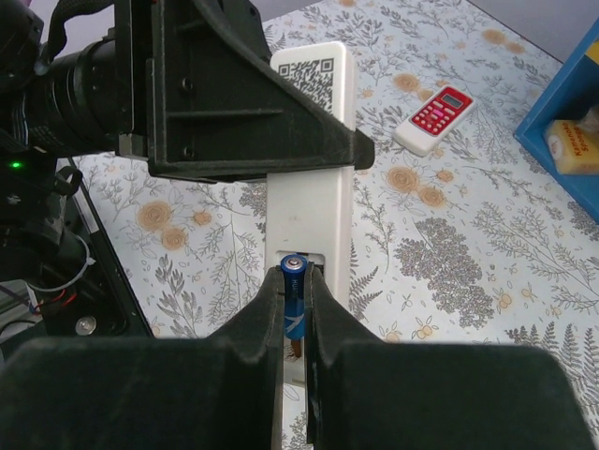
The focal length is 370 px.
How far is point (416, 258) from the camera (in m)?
0.41
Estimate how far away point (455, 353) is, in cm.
3.3
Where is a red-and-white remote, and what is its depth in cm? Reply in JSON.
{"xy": [425, 128], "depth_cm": 47.8}
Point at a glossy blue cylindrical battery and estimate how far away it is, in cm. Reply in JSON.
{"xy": [294, 264], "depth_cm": 14.0}
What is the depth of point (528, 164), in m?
0.47
